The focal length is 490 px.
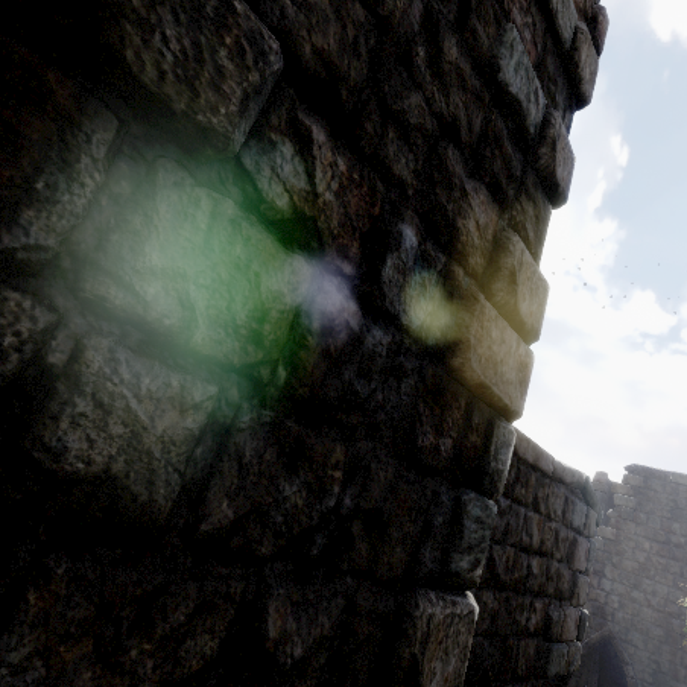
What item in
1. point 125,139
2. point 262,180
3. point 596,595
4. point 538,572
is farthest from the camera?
point 596,595

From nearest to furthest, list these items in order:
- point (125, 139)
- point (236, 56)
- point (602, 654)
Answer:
point (125, 139), point (236, 56), point (602, 654)

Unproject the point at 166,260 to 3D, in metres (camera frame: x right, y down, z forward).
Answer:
(-0.39, -0.19, 1.12)

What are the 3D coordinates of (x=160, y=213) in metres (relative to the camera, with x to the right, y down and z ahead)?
(-0.40, -0.29, 1.10)

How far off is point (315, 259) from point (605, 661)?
85.2 feet

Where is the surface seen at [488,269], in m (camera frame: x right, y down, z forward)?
(0.67, -0.34, 2.17)

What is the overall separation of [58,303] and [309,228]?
2.18ft

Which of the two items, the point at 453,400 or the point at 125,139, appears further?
the point at 453,400

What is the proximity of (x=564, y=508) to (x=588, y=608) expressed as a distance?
1425cm

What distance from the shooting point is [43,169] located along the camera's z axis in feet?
3.08

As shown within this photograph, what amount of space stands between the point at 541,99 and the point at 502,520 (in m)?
3.96

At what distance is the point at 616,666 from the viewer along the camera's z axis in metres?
20.4

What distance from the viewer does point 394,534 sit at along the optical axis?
1.78 m

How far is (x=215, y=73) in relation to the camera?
1068mm

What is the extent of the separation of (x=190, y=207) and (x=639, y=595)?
2041cm

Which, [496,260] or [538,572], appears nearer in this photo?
[496,260]

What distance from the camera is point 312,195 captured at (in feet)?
4.59

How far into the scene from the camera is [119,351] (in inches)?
41.9

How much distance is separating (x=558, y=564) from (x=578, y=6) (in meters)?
5.98

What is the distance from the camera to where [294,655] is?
1.48 meters

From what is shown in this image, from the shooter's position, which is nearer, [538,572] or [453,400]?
[453,400]

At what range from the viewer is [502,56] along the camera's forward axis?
6.81ft

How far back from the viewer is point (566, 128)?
109 inches
